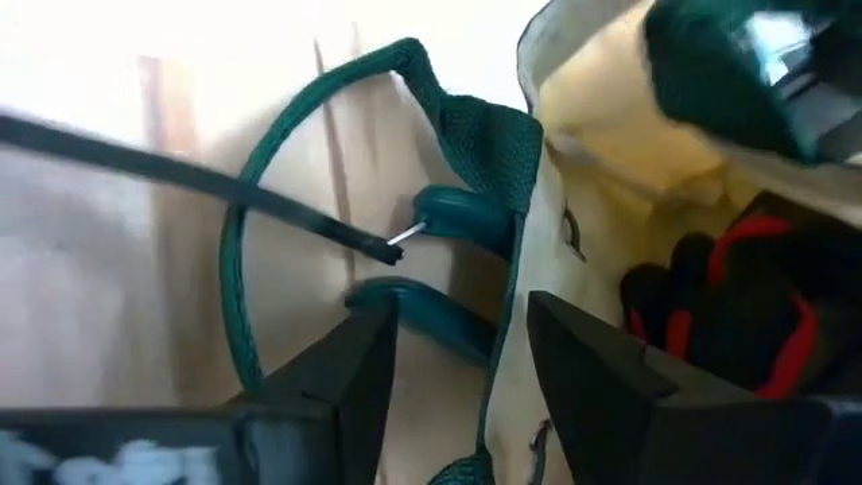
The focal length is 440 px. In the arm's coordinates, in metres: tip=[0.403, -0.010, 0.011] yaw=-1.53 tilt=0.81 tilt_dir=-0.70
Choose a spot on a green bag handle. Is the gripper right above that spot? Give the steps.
Green bag handle: at (489, 135)
Going straight down, the gripper lands at: (435, 316)
Error right in the image ≈ 0.005 m
Error up in the image ≈ 0.048 m
Image right, in the arm's axes = (cos(yaw), sin(yaw)) = (cos(-1.53), sin(-1.53)) = (0.041, -0.999)
Image up, in the arm's axes = (-sin(yaw), cos(yaw)) = (0.999, 0.041)
Move = error right × image right + error up × image up = 0.005 × (0.041, -0.999) + 0.048 × (0.999, 0.041) = (0.048, -0.003) m
Goal = tip + move = (0.403, -0.010) + (0.048, -0.003) = (0.451, -0.013) m
Distance to move = √(0.048² + (-0.003)²) = 0.048 m
Lined up (within 0.02 m)? 0.048 ≥ 0.02, so no
